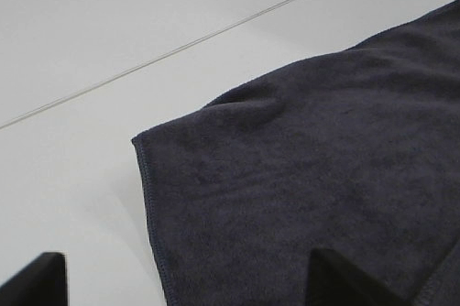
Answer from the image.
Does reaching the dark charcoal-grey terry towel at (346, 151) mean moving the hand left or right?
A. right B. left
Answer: A
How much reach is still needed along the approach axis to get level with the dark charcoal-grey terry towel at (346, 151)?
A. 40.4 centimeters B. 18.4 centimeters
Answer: B
